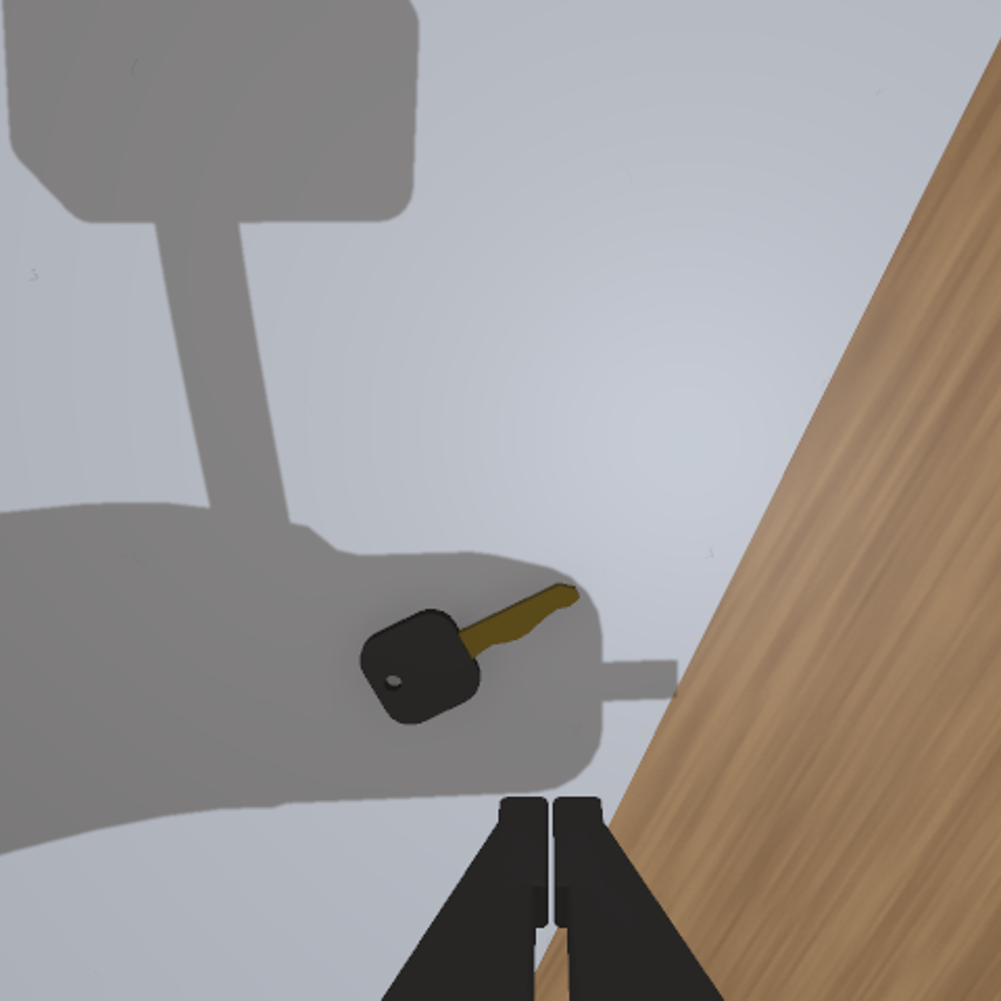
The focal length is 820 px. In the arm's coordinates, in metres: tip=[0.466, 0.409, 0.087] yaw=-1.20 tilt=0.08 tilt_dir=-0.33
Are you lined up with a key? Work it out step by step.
Key: pixel (445, 653)
Going straight down, the gripper lands at: (541, 717)
Offset right in the picture ≈ -0.022 m
Offset up in the picture ≈ 0.018 m
Picture right, in the arm's axes = (cos(yaw), sin(yaw)) = (cos(-1.20), sin(-1.20)) = (0.362, -0.932)
Picture up, in the arm's axes = (-sin(yaw), cos(yaw)) = (0.932, 0.362)
Move = offset right · picture right + offset up · picture up = -0.022 · (0.362, -0.932) + 0.018 · (0.932, 0.362) = (0.009, 0.027) m
New position = tip + move = (0.466, 0.409) + (0.009, 0.027) = (0.475, 0.436) m
Distance to move = √(0.009² + 0.027²) = 0.028 m
Lined up (within 0.02 m)? 0.028 ≥ 0.02, so no
